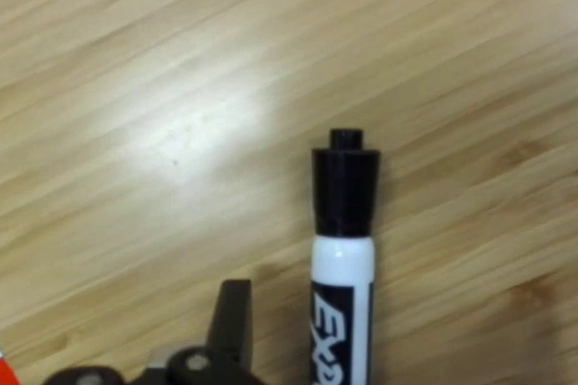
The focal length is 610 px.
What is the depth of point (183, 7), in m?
0.16
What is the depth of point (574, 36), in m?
0.16
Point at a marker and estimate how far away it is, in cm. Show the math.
Location: (345, 164)
Edge pixels: (312, 279), (373, 280)
Size in the image = √((373 - 312)² + (280 - 279)²) = 61 px
Real size ≈ 1.6 cm
Depth = focal length · real size / size in the image = 610 · 1.6 / 61 = 16.0 cm
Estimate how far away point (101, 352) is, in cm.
18.1
